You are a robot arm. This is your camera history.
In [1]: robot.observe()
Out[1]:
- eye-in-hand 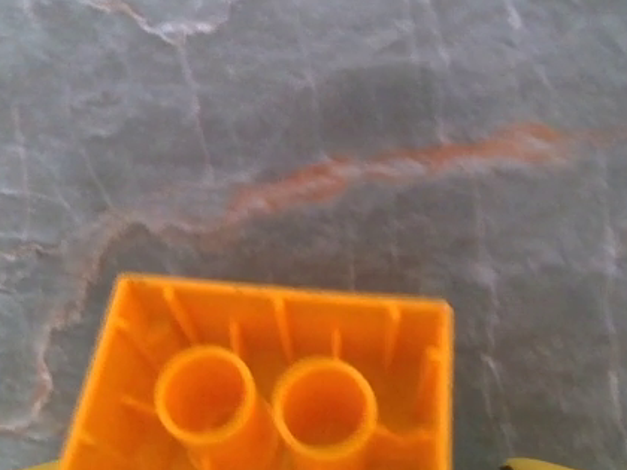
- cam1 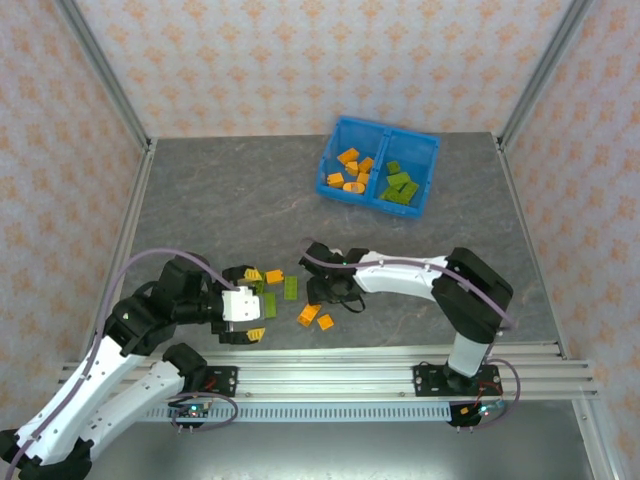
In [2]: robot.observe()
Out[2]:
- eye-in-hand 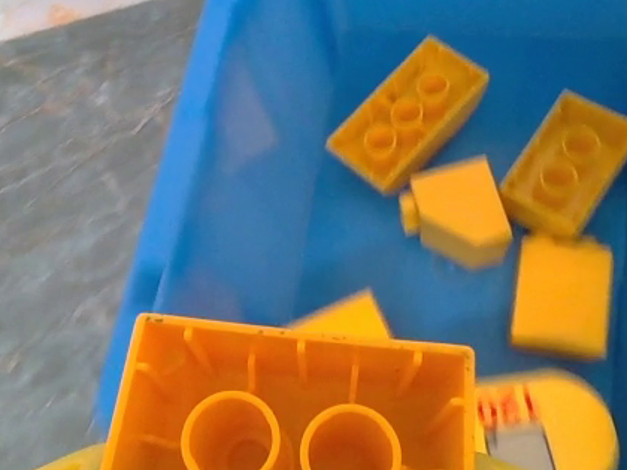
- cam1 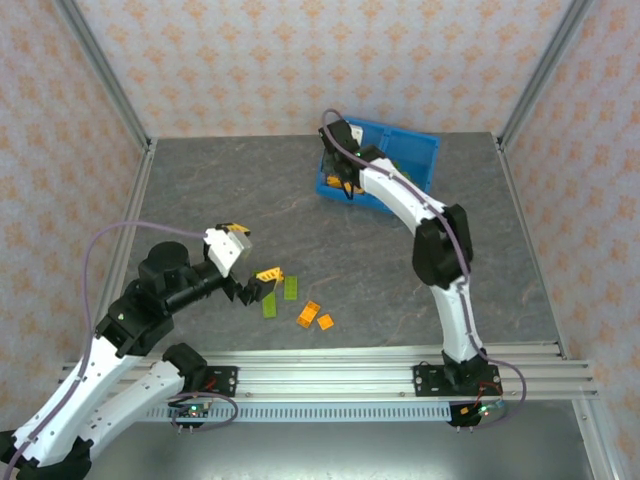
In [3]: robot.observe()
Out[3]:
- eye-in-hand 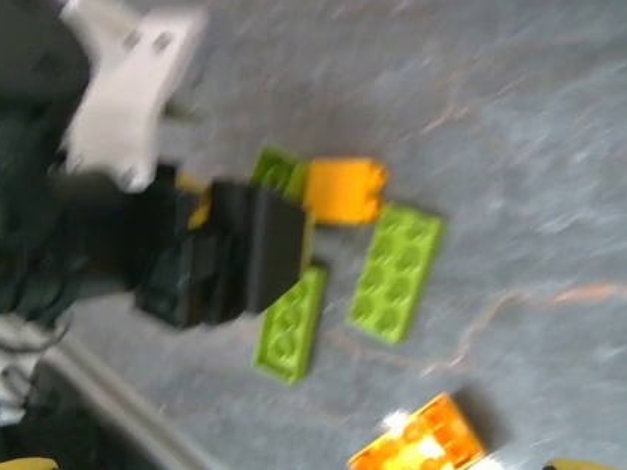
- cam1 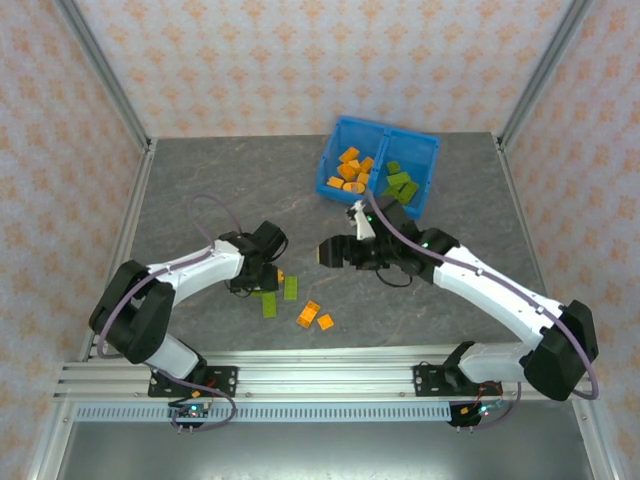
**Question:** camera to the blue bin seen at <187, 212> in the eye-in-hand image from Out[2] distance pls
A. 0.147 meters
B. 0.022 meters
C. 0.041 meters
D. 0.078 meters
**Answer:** A

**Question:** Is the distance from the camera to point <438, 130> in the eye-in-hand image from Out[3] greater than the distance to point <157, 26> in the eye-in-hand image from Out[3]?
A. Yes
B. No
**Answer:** A

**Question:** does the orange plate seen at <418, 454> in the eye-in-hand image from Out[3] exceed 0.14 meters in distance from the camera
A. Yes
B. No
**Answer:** A

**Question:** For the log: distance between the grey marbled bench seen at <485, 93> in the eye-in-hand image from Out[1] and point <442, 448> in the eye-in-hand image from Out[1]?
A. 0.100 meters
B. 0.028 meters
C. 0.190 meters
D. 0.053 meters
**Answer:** D

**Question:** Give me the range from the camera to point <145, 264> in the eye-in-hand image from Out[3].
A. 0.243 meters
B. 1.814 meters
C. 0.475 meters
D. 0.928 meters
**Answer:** A

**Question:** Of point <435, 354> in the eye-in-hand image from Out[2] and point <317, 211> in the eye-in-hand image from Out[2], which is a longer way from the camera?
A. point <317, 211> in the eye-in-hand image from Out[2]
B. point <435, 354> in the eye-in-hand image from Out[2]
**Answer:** A

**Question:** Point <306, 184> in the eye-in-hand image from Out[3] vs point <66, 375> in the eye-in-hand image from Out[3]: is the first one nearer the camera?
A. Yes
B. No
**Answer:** A

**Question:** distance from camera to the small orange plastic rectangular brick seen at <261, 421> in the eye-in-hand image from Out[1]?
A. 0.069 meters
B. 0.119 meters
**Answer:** A

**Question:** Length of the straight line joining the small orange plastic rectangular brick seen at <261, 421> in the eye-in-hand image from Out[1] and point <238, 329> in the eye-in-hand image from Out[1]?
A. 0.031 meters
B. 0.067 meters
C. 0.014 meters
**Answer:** C

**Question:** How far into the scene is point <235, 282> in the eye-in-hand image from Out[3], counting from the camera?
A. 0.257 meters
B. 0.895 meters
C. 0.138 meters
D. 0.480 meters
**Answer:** A

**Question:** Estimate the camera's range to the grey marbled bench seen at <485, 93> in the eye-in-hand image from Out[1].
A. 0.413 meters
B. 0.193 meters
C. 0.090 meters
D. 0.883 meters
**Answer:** C

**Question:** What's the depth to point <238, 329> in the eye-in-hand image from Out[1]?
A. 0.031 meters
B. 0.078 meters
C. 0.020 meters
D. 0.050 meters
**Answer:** B

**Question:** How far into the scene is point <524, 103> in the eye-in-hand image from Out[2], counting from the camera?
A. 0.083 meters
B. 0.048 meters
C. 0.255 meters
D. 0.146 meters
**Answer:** C

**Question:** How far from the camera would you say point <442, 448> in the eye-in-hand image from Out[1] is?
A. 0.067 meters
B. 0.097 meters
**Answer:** A

